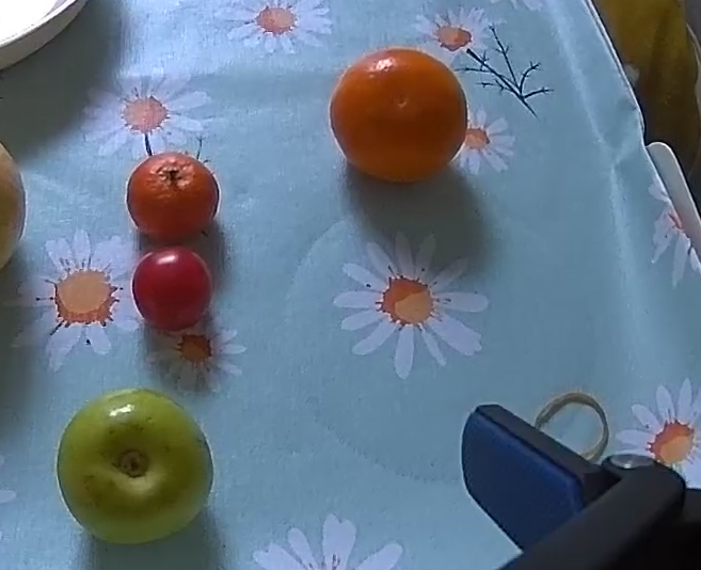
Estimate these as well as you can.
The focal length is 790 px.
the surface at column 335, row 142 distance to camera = 35.0 centimetres.
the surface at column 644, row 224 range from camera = 34.8 centimetres.
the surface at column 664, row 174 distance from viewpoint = 34.3 centimetres.
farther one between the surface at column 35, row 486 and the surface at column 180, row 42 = The surface at column 180, row 42.
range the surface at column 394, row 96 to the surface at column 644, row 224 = 13.0 centimetres.
